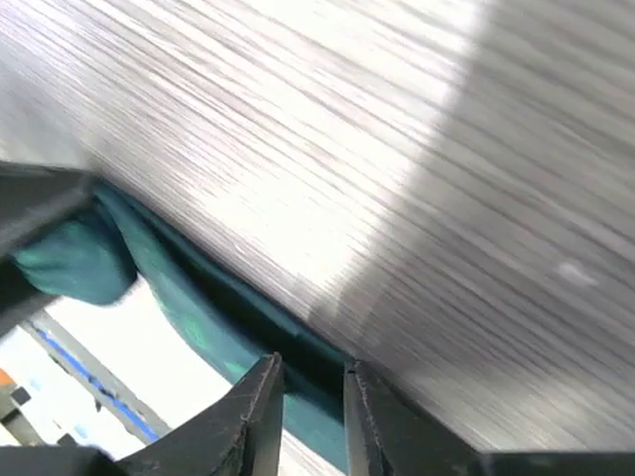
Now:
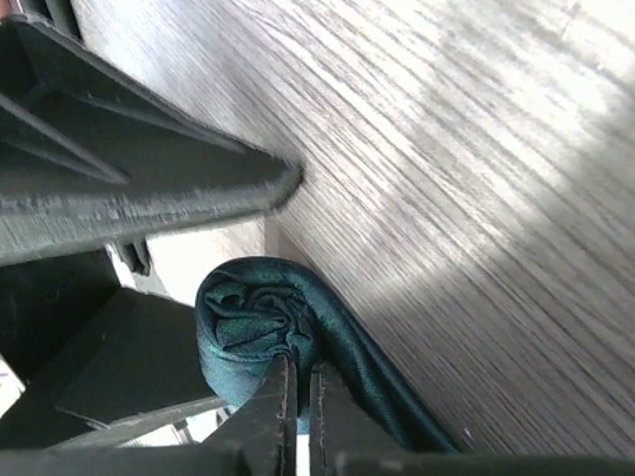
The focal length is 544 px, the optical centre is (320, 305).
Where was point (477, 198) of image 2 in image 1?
[178, 43]
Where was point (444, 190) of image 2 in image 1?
[161, 47]
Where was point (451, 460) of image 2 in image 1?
on the gripper
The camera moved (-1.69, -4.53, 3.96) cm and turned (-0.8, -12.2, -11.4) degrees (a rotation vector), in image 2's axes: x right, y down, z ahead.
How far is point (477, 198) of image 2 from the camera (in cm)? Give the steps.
Match in image 1: (178, 43)
Lens distortion: small
Corrected for the turn = (178, 43) rotated by (0.8, 12.2, 11.4) degrees = (349, 28)
Parallax in y = 28 − 198 = -170 px
Pixels from centre = 28 − 305 = -277 px
Depth = (focal length × move down − pixels from centre × move ahead) / parallax = (544 × (-4.53) − (-277) × 3.96) / (-170) = (-2464.32 − (-1096.92)) / (-170) = -1367.4 / (-170) = 8.0 cm
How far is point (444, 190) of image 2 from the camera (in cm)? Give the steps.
Match in image 1: (161, 47)
Lens distortion: small
Corrected for the turn = (161, 47) rotated by (0.8, 12.2, 11.4) degrees = (333, 31)
Parallax in y = 31 − 190 = -159 px
Pixels from centre = 31 − 305 = -274 px
Depth = (focal length × move down − pixels from centre × move ahead) / parallax = (544 × (-4.53) − (-274) × 3.96) / (-159) = (-2464.32 − (-1085.04)) / (-159) = -1379.28 / (-159) = 8.7 cm
